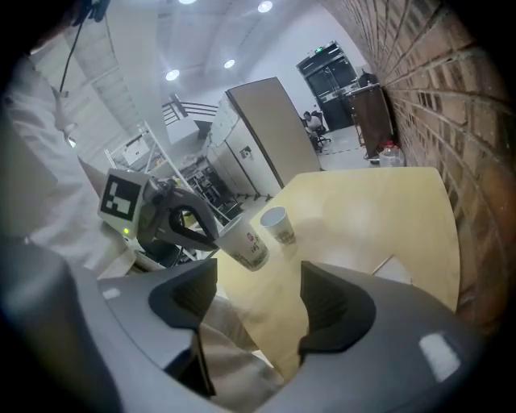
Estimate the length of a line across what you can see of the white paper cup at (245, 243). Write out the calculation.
True size ≈ 5.4 cm
Edges: (232, 257), (256, 233)
Size in the image = √((256 − 232)² + (257 − 233)²) = 34 px
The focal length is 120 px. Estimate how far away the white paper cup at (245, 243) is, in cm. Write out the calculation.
Distance = focal length × true size ÷ size in the image = 120 × 5.4 ÷ 34 = 19.1 cm
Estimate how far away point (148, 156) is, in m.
1.144
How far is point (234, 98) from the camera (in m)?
1.296
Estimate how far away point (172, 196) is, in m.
0.168
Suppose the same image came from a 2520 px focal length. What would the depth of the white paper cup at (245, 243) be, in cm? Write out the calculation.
Distance = focal length × true size ÷ size in the image = 2520 × 5.4 ÷ 34 = 400.2 cm
